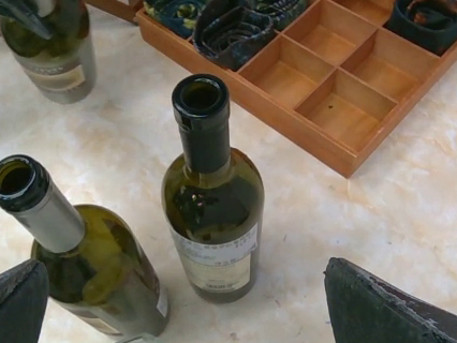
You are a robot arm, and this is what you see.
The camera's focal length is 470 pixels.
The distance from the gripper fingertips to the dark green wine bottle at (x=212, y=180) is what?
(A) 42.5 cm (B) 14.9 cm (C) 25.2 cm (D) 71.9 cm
B
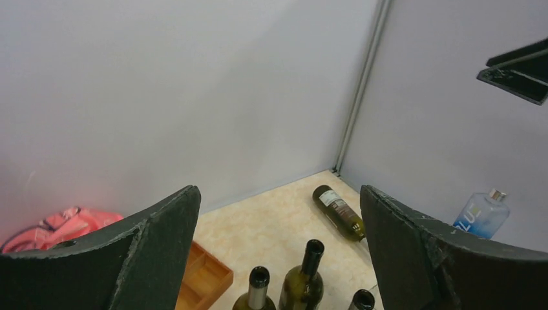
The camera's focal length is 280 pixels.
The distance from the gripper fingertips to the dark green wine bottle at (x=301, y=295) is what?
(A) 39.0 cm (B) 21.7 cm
A
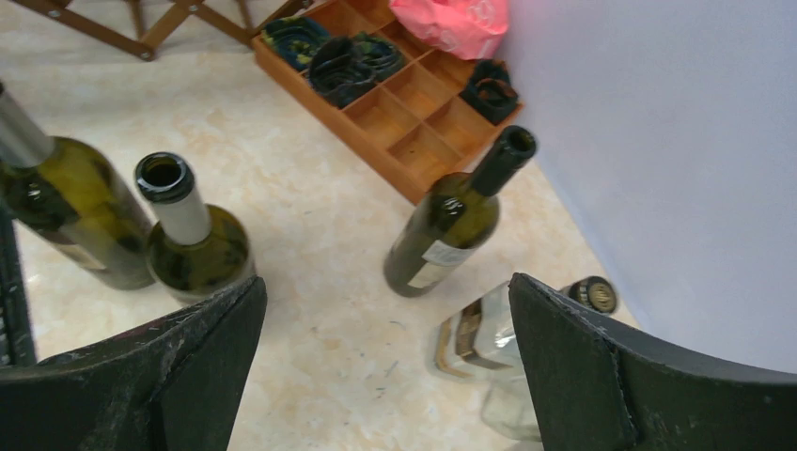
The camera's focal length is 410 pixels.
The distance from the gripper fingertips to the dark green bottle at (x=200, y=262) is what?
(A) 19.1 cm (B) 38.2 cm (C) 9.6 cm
A
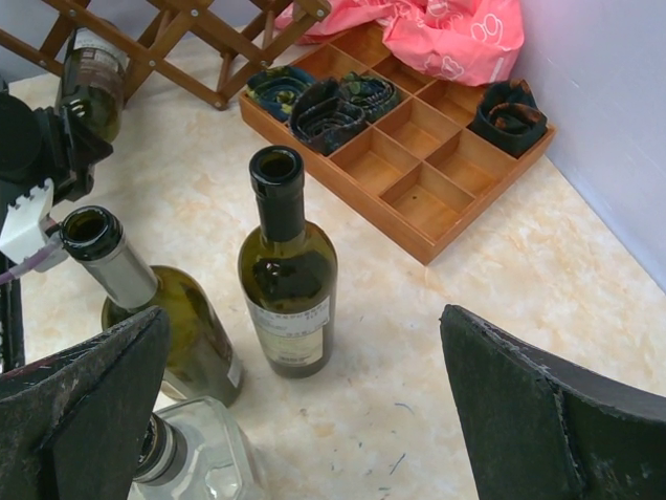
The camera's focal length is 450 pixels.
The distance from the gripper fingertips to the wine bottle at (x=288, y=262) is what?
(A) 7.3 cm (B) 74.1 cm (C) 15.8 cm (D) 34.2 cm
C
